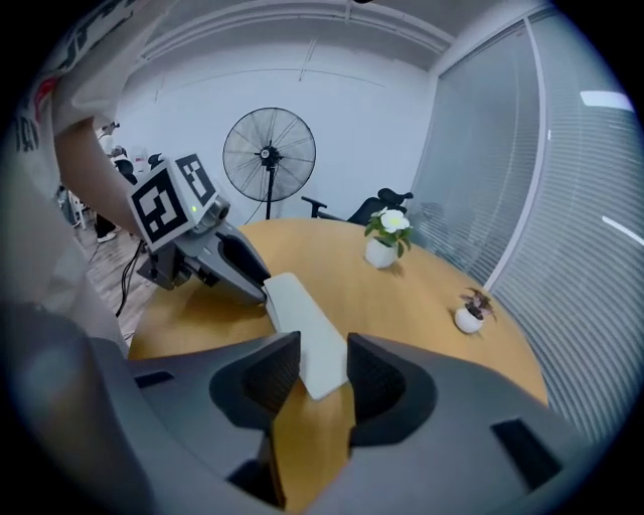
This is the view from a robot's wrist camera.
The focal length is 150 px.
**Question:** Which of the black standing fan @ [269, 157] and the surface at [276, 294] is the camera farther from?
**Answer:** The black standing fan @ [269, 157].

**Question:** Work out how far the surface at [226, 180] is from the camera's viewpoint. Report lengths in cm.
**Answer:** 154.5cm.

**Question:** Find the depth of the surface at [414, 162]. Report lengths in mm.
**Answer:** 1229mm.

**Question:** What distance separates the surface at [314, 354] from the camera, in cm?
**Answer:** 13.3cm.

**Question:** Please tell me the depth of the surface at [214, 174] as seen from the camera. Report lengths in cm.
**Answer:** 150.5cm.

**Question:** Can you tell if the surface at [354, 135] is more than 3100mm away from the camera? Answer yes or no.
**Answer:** No.

